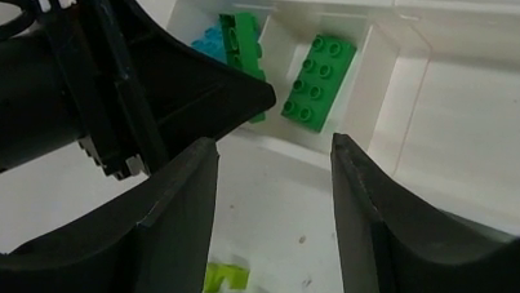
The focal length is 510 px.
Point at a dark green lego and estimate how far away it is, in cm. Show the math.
Position in the image: (316, 87)
Opposite edges: (299, 123), (338, 37)
Size in the image = √((338 - 299)² + (123 - 37)²) = 94 px
Physical size ≈ 6.3 cm
Depth = focal length × physical size / size in the image = 510 × 6.3 / 94 = 34.2 cm
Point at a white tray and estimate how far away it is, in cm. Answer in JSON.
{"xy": [483, 103], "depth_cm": 28.7}
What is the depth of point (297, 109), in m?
0.35
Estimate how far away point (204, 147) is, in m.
0.13
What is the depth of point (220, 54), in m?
0.38
